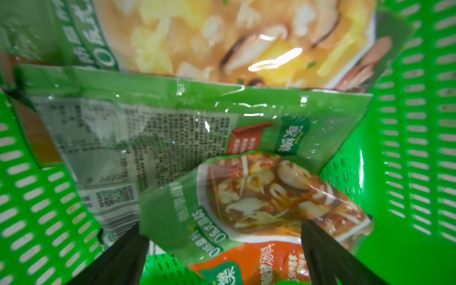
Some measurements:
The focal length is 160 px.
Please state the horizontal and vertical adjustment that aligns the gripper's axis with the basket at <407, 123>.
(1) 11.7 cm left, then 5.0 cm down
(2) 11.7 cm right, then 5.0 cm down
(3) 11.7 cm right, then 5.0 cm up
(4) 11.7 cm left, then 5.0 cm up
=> (3) 11.7 cm right, then 5.0 cm up
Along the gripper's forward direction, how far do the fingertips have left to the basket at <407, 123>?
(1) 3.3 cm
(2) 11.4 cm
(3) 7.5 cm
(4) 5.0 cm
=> (1) 3.3 cm
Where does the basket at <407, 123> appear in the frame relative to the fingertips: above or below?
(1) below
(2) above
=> (2) above
